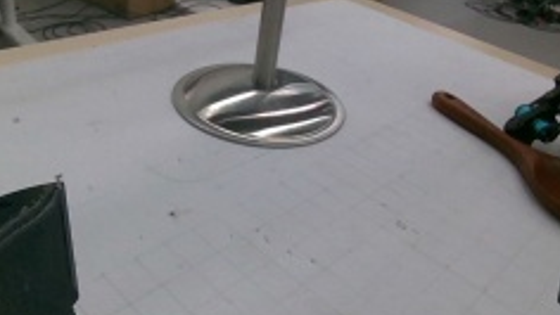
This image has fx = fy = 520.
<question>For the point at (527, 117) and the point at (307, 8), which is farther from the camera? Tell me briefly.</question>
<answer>That's the point at (307, 8).</answer>
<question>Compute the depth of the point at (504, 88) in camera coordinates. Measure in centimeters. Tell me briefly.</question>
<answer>It's roughly 57.5 cm from the lens.</answer>
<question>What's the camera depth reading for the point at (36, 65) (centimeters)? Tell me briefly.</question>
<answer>Its depth is about 45.6 cm.</answer>
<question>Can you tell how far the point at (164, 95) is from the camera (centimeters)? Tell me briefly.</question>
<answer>Looks like 44.3 cm.</answer>
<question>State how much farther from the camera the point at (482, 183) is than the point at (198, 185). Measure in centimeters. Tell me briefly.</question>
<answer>5.8 cm behind.</answer>
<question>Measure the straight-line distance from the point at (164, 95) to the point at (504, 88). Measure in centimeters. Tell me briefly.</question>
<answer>37.0 cm</answer>
